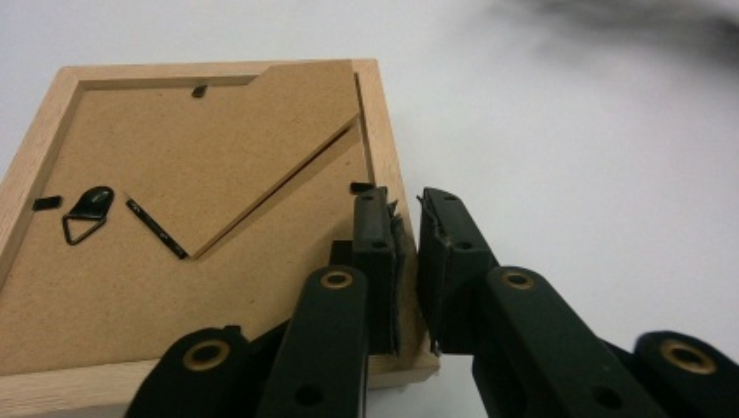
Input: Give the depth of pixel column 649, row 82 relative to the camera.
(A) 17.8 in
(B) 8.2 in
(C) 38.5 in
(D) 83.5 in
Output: (B) 8.2 in
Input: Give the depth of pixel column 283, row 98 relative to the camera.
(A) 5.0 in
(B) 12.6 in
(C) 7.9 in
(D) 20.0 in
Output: (A) 5.0 in
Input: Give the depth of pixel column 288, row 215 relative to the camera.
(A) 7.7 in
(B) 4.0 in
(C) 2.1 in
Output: (B) 4.0 in
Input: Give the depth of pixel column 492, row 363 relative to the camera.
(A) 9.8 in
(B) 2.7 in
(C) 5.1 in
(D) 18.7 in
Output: (B) 2.7 in
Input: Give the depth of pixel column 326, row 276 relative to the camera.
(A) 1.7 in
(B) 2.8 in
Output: (B) 2.8 in
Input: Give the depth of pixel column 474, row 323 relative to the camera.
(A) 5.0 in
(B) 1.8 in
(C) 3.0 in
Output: (C) 3.0 in
